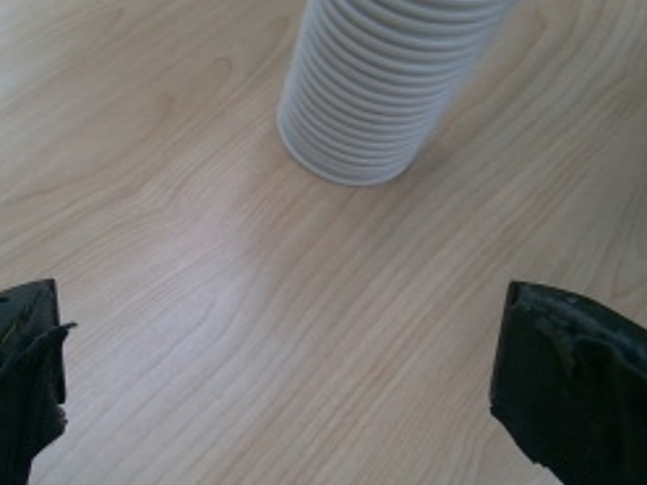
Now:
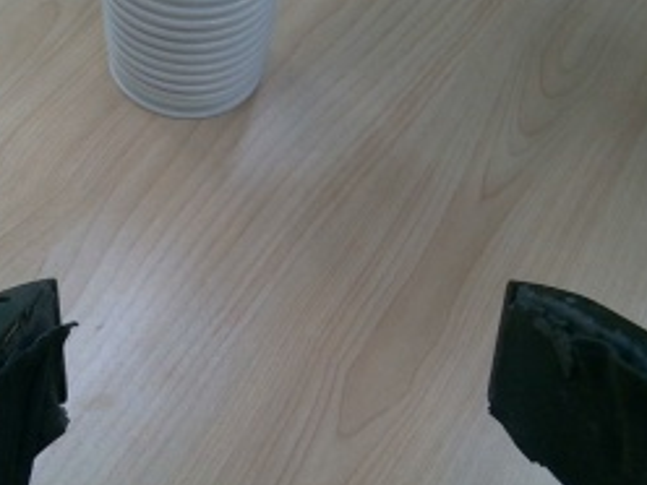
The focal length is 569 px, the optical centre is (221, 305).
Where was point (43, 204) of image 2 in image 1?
[213, 248]
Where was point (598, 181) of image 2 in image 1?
out of view
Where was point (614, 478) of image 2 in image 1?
on the gripper
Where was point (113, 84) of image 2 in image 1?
[279, 143]
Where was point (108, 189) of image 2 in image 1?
[272, 241]
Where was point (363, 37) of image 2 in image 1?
[507, 129]
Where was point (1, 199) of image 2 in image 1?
[176, 238]
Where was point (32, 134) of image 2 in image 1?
[205, 180]
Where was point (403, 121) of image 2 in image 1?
[541, 213]
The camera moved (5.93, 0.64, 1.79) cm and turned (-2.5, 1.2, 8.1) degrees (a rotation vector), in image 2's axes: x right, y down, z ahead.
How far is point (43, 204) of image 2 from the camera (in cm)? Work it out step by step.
In image 1: (213, 248)
Lens distortion: small
Without the rotation = (213, 248) rotated by (2.5, -1.2, -8.1) degrees = (191, 225)
Parallax in x = 191 − 43 = 148 px
Pixels from centre = 191 − 221 = -30 px
Depth = (focal length × move right − pixels from centre × move ahead) ÷ parallax = (569 × 5.93 − (-30) × 1.79) ÷ 148 = (3374.17 − (-53.7)) ÷ 148 = 3427.87 ÷ 148 = 23.2 cm
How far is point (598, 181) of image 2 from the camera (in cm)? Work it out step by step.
In image 1: out of view, so can't triangulate
Depth ≈ 25.6 cm
